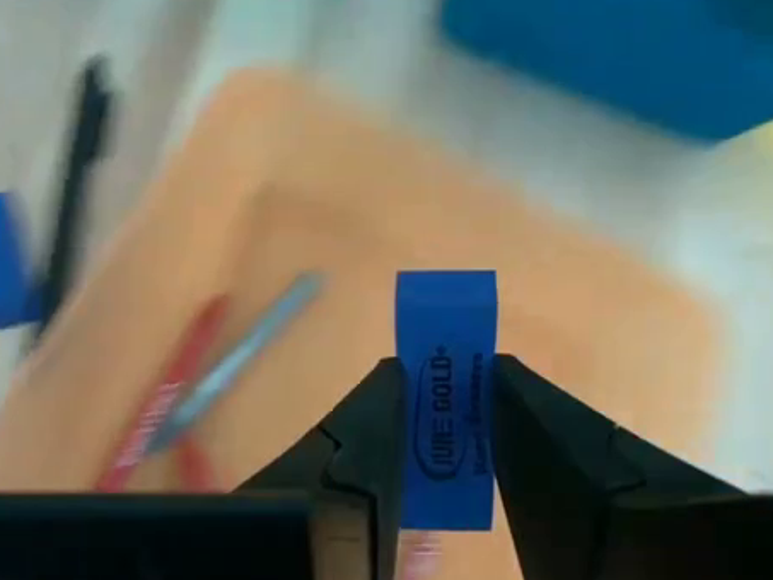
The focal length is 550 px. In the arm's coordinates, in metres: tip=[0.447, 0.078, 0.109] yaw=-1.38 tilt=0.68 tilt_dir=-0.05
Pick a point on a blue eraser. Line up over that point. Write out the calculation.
Blue eraser: pixel (447, 393)
Going straight down, the gripper lands at: (442, 377)
Error right in the image ≈ -0.002 m
Error up in the image ≈ -0.004 m
Image right, in the arm's axes = (cos(yaw), sin(yaw)) = (cos(-1.38), sin(-1.38)) = (0.190, -0.982)
Image up, in the arm's axes = (-sin(yaw), cos(yaw)) = (0.982, 0.190)
Move = error right × image right + error up × image up = -0.002 × (0.190, -0.982) + (-0.004) × (0.982, 0.190) = (-0.004, 0.001) m
Goal = tip + move = (0.447, 0.078) + (-0.004, 0.001) = (0.443, 0.079) m
Length of the move = √((-0.004)² + 0.001²) = 0.004 m
Lined up already (within 0.02 m)? 0.004 < 0.02, so yes
